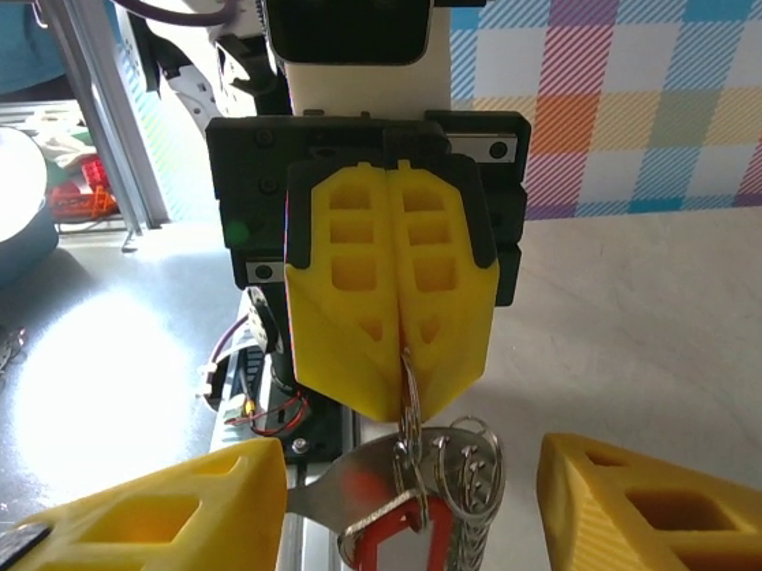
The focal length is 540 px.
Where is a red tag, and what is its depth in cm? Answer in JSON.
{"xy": [398, 559], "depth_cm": 10.3}
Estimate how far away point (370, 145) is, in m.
0.16
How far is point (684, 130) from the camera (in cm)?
76.7
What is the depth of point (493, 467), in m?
0.11
